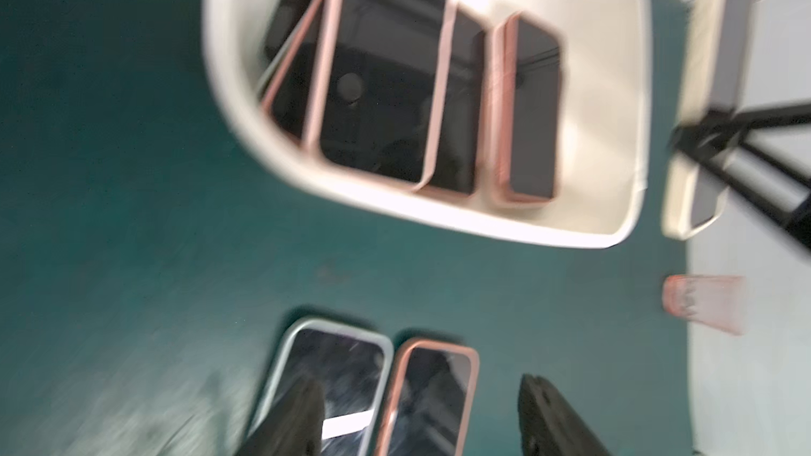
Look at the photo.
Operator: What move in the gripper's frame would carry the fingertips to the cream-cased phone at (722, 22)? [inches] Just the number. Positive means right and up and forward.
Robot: 6.3, 3.1, 5.8
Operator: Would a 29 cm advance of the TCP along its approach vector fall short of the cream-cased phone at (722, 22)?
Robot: no
